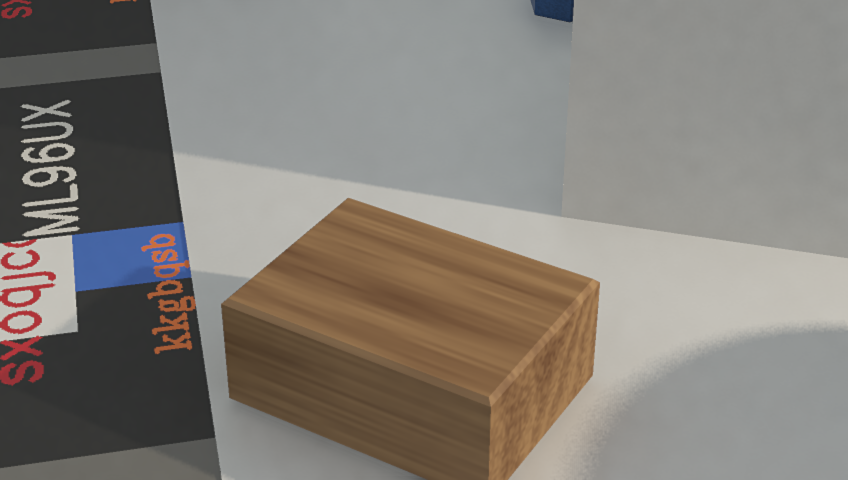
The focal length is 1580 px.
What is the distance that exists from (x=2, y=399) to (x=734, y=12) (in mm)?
172

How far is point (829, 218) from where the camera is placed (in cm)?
35.5

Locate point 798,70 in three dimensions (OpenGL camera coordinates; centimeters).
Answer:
(8.0, 3.6, -33.7)

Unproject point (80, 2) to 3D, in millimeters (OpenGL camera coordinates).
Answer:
(-103, 71, -471)

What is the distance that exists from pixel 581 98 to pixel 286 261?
3.28 inches

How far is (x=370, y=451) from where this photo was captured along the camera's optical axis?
11.85 inches

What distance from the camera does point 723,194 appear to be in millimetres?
358

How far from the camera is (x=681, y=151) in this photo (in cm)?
35.5

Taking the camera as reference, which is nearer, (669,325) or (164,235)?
(669,325)

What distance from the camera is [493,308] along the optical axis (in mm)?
300

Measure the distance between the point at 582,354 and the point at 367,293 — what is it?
0.045 metres

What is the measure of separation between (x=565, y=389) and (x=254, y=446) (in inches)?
2.43

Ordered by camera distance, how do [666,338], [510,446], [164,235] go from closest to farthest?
1. [510,446]
2. [666,338]
3. [164,235]

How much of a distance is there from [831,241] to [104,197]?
17.2 cm

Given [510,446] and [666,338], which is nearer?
[510,446]

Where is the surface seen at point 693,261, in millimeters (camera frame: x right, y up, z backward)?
(61, -5, -358)

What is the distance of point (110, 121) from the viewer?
41.2cm

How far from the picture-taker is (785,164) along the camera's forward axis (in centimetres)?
35.0

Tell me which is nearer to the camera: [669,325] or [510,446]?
[510,446]

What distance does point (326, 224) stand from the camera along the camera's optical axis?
324mm

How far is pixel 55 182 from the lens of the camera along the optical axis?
0.387m

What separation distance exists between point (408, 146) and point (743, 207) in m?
0.089

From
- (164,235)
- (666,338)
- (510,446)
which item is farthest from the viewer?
(164,235)
